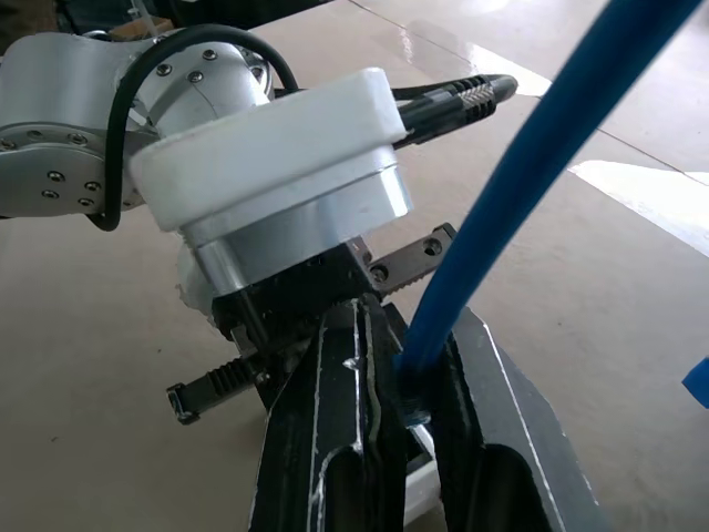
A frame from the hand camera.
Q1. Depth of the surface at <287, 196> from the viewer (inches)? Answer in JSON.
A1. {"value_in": 3.6}

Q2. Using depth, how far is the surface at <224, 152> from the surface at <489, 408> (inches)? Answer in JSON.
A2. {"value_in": 2.6}

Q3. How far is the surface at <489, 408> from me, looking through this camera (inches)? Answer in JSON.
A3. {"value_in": 2.4}

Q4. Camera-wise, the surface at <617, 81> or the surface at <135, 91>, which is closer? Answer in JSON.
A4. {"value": "surface at <617, 81>"}

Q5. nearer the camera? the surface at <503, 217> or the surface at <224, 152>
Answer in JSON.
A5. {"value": "surface at <503, 217>"}

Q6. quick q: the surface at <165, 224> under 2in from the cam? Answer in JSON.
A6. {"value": false}

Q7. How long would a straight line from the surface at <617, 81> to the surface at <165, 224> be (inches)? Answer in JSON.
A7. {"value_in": 3.2}

